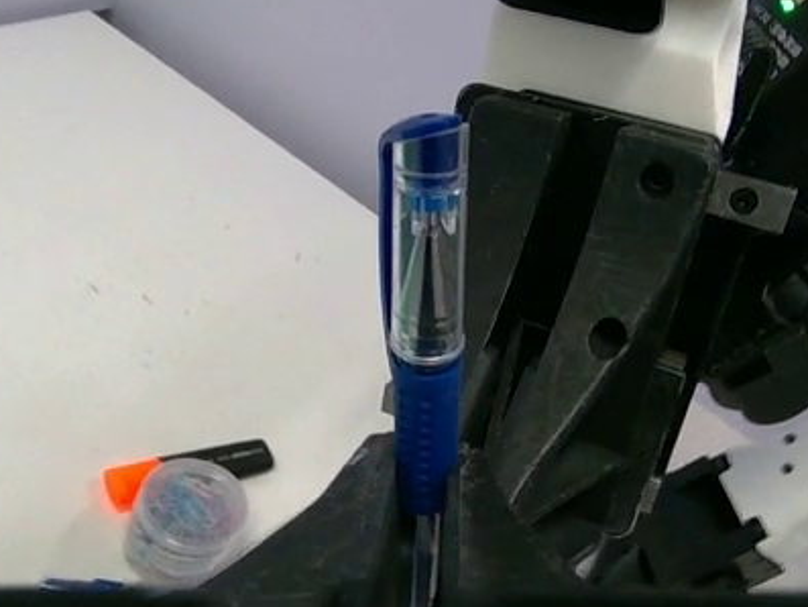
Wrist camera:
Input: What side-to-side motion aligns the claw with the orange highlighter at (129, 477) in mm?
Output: Left by 192 mm
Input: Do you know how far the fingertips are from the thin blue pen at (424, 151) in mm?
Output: 68 mm
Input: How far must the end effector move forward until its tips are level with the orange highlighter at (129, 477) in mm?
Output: 171 mm
